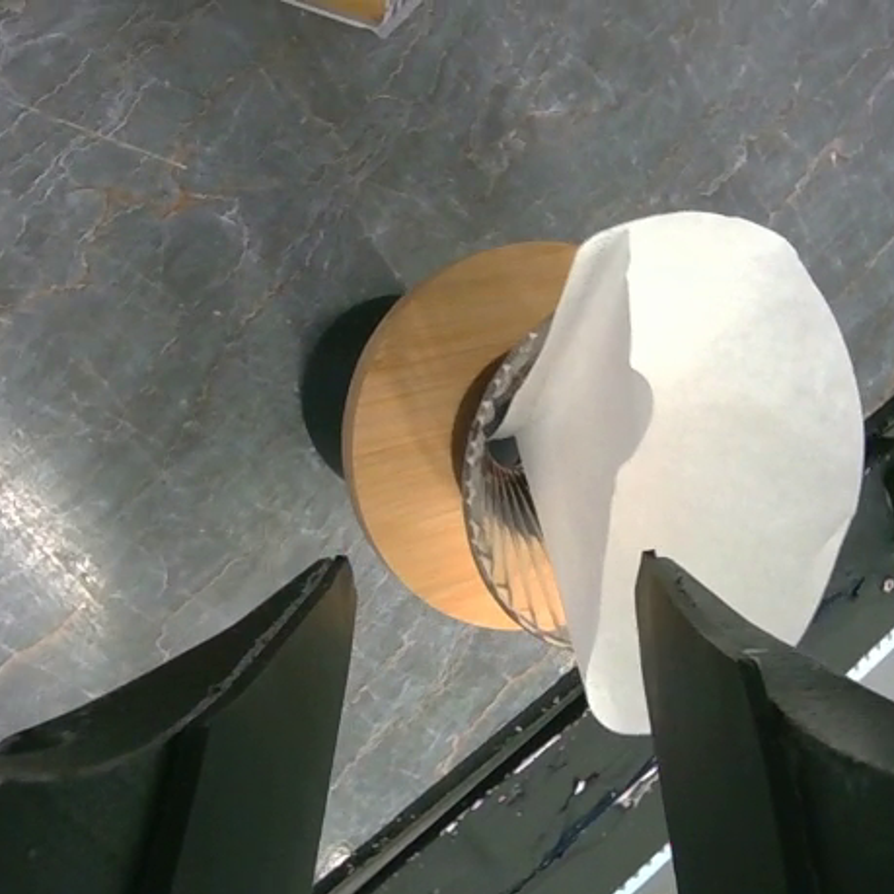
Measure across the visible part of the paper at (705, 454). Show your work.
Physical span ≈ 8.2 cm
Opposite edges: (538, 511), (859, 403)
Span in the image = sqrt((859 - 538)^2 + (511 - 403)^2) = 339 px
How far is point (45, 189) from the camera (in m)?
0.313
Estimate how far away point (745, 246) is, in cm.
18.1
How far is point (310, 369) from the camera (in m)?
0.367
